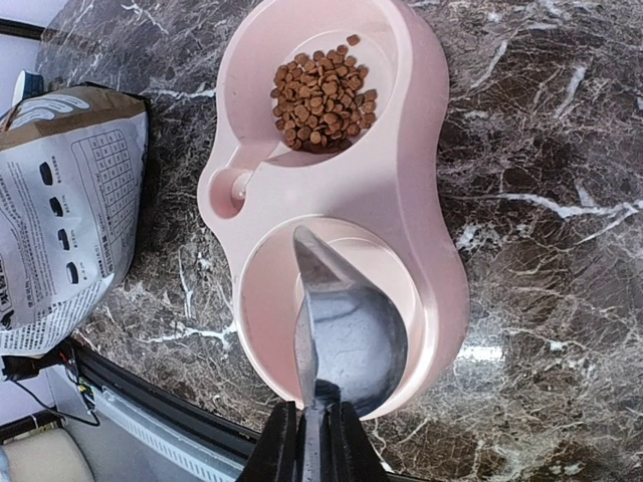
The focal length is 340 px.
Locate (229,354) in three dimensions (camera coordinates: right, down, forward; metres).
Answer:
(-0.078, 0.108, 0.308)

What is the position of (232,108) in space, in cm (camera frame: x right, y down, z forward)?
(-5.5, -9.1, 22.1)

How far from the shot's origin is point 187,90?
12.03 inches

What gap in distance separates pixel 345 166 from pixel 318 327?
0.11m

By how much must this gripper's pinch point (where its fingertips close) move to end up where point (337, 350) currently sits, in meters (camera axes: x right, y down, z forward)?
(0.007, -0.020, 0.003)

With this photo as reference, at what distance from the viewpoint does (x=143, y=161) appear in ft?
1.05

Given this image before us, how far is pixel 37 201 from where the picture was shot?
19.2 cm

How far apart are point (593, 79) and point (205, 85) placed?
1.032ft

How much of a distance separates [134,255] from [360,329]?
35.1 centimetres

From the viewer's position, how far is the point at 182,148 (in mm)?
314

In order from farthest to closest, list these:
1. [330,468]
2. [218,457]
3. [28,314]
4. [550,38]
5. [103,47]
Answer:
[103,47] → [218,457] → [28,314] → [550,38] → [330,468]

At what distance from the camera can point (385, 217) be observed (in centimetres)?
17.3

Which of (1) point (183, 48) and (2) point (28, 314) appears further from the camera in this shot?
(1) point (183, 48)

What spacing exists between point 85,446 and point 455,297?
0.89m

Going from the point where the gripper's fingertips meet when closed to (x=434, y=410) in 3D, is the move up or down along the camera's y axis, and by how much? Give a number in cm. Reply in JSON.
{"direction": "down", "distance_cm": 7.0}

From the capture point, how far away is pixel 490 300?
0.20 metres

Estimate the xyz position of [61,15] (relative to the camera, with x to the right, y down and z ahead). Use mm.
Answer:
(-549, -495, 501)

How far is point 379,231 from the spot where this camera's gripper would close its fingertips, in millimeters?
105

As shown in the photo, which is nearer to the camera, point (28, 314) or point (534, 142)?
point (534, 142)

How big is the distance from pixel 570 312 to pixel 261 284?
204 mm

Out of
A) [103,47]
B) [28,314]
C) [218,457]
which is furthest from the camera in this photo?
[103,47]

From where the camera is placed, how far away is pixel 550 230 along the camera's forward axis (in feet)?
0.57

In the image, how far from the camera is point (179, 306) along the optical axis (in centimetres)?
33.7

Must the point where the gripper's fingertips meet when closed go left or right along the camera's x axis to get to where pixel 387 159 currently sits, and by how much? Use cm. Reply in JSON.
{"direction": "right", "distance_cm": 3.8}

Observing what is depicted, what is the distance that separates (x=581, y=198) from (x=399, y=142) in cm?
12.0

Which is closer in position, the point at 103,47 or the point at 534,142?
the point at 534,142

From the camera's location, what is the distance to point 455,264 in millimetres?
196
